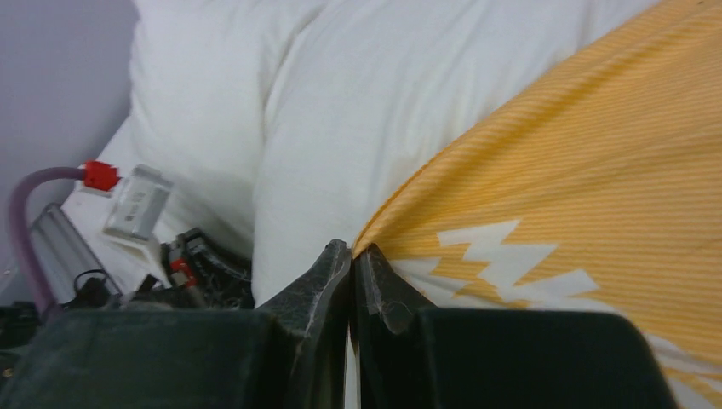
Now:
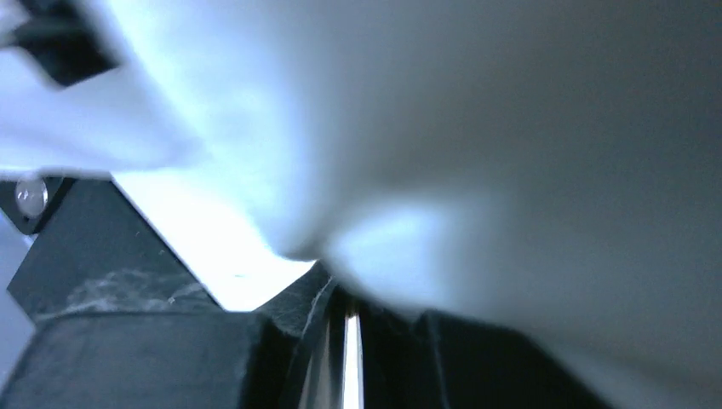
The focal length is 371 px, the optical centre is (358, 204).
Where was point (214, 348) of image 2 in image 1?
on the gripper
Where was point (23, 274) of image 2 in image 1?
out of view
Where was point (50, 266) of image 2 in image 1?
out of view
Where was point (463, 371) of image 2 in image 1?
on the gripper
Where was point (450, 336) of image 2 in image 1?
on the gripper
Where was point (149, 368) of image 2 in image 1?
on the gripper
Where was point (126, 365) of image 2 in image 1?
on the gripper
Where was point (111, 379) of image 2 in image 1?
on the gripper
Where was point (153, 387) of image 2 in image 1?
on the gripper
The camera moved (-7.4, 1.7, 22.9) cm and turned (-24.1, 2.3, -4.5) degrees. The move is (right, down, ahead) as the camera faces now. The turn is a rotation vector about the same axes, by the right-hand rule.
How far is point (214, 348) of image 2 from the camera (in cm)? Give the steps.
Match in image 1: it moves with the camera, so can't triangulate
Estimated depth ≈ 3.3 cm
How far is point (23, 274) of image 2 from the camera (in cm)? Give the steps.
Match in image 1: out of view, so can't triangulate
Estimated depth ≈ 28.0 cm
